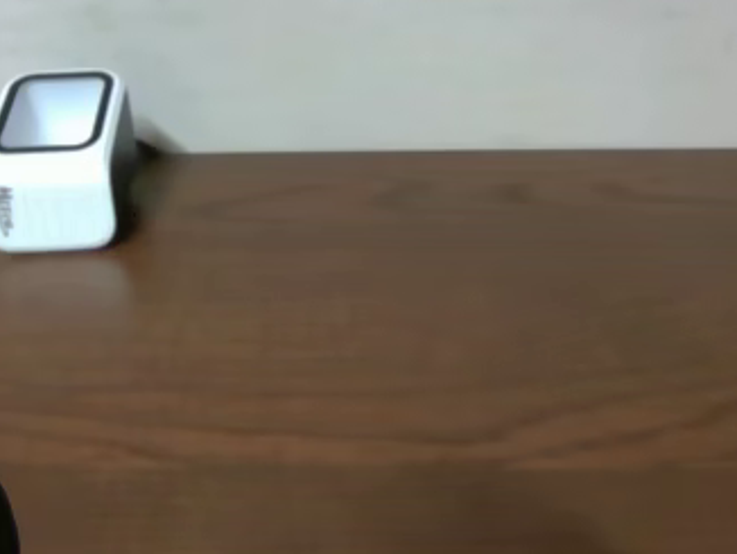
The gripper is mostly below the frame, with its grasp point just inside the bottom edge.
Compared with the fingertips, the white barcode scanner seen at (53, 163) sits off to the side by 19.8cm to the left.
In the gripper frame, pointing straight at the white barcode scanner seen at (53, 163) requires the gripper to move down.
